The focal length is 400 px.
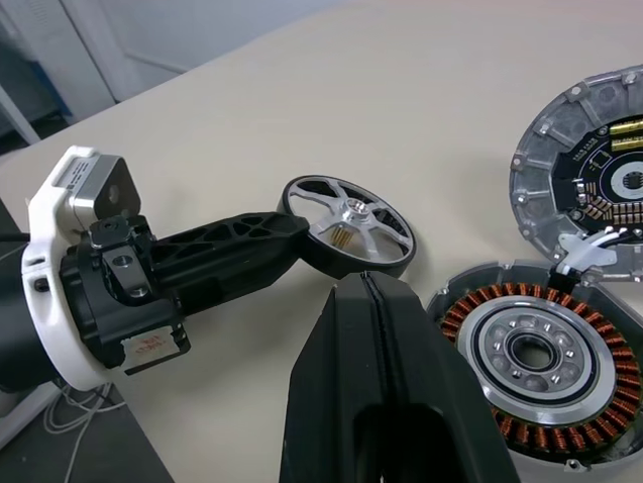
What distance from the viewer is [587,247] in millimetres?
179

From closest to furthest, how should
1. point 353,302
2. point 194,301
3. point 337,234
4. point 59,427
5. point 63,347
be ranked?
point 353,302, point 63,347, point 194,301, point 337,234, point 59,427

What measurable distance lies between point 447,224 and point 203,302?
0.163 m

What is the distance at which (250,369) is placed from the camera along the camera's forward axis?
212 millimetres

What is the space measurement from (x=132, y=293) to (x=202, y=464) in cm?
9.1

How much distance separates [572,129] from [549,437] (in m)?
0.122

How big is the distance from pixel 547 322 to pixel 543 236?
0.040 m

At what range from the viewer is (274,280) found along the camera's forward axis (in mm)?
196

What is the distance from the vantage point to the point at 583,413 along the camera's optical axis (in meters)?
0.149

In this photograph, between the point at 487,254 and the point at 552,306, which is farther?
the point at 487,254

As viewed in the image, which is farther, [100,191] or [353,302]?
[100,191]

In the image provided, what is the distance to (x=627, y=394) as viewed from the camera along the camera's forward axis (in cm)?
15.3

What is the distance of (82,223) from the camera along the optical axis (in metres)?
0.178

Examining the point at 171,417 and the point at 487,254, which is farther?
the point at 487,254

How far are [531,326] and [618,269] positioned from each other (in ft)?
0.152

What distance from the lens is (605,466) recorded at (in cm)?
13.1

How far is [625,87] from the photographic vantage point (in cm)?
15.1

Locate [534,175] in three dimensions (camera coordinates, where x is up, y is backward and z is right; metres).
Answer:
(0.030, -0.180, 0.096)

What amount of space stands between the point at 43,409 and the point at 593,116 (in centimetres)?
140.5

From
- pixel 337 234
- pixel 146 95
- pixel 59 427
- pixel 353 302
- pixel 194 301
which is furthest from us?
pixel 59 427

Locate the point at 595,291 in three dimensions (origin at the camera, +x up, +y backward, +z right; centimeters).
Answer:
(-2.3, -18.1, 12.4)

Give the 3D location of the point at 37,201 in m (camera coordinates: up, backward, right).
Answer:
(0.017, -0.172, -0.124)

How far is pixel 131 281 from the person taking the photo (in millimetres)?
150
